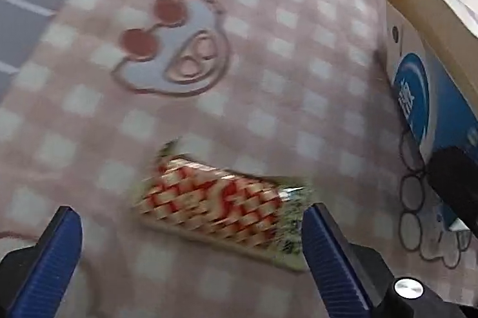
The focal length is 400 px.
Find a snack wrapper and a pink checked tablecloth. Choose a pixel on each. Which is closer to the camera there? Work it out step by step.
Snack wrapper: at (221, 212), depth: about 13.8 cm
Pink checked tablecloth: at (253, 22), depth: about 20.0 cm
Depths: 13.8 < 20.0
Closer: snack wrapper
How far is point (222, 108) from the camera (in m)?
0.171
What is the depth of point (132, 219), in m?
0.138
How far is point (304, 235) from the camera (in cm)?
11.5
